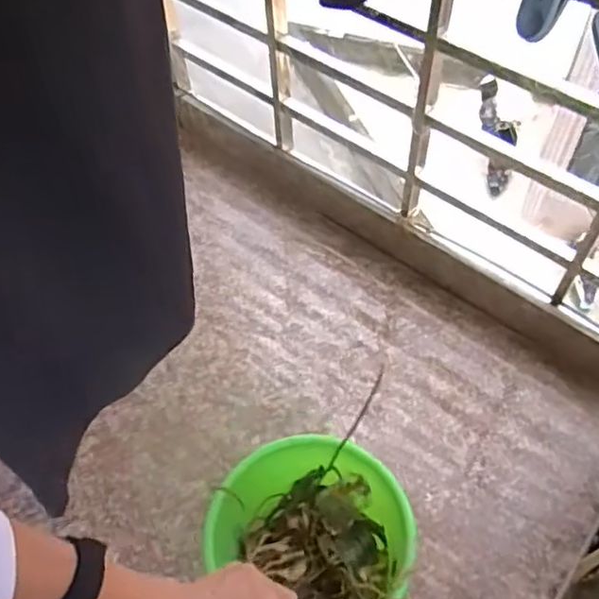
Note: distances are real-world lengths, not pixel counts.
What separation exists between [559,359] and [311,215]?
1.509ft

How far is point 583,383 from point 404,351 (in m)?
0.26

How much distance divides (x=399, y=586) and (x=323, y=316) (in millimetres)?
483

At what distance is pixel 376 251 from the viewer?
1069 millimetres

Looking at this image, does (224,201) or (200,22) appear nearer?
(200,22)

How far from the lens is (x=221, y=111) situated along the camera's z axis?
3.735 feet

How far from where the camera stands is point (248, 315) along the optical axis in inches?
40.18

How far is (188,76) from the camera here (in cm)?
112.7

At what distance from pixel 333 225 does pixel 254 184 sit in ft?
0.64

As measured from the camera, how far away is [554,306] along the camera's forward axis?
0.91m

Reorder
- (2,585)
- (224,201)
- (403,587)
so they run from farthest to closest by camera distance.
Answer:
1. (224,201)
2. (403,587)
3. (2,585)

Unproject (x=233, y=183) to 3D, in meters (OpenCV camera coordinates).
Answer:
(-0.123, -0.217, 1.207)

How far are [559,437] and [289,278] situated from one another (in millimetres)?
474

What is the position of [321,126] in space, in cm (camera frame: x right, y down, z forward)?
(3.5, -27.1, 100.3)

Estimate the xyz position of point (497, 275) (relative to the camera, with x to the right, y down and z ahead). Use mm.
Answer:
(288, -35, 934)

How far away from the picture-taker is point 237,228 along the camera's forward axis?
1.12m

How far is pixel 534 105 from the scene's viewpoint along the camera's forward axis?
72.3 cm

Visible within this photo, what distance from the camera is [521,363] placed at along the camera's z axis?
37.79 inches

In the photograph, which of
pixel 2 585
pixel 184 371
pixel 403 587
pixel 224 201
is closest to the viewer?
pixel 2 585

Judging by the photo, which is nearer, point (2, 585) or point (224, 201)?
point (2, 585)

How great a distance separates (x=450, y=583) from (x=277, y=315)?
1.479 feet

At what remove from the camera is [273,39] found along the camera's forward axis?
3.099 feet

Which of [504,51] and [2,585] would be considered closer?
[2,585]
